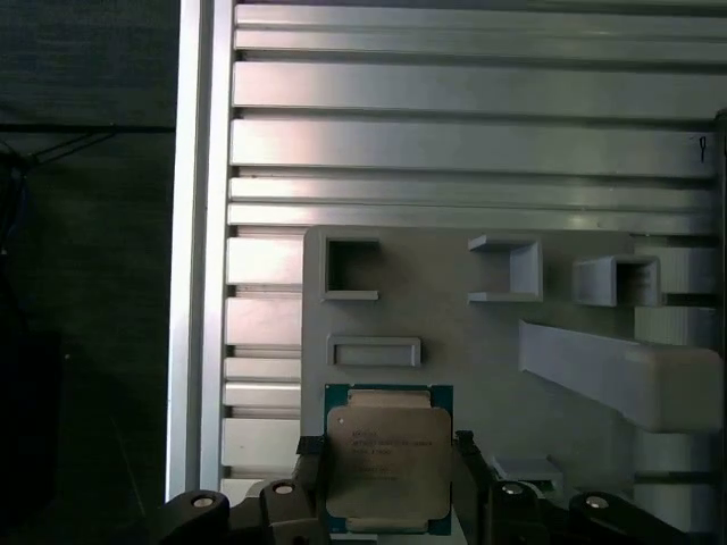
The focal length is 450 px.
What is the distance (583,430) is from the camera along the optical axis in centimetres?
29.3

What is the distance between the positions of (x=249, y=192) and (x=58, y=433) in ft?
3.839

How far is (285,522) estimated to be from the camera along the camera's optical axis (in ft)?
0.310

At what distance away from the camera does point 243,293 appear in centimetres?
30.3

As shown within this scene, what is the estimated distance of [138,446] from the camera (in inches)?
44.53

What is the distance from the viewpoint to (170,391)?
297 millimetres

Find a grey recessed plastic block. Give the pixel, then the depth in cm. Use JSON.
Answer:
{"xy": [476, 340], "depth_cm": 29.3}

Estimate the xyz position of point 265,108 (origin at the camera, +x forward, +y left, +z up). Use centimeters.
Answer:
(30.5, 6.5, 11.5)

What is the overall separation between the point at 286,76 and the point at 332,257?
5.19 inches

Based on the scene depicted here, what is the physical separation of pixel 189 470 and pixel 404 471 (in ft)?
0.666

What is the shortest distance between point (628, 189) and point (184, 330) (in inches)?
12.36

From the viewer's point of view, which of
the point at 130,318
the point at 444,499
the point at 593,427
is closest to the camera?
the point at 444,499

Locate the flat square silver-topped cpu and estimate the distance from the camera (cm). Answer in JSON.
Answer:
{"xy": [383, 469], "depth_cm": 15.2}

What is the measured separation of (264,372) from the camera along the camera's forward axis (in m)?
0.298

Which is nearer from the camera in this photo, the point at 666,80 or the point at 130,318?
the point at 666,80

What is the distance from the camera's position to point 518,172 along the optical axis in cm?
30.4

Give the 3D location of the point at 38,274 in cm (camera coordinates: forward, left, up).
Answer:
(115.0, 83.3, 0.8)

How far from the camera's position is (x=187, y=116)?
30.1 centimetres
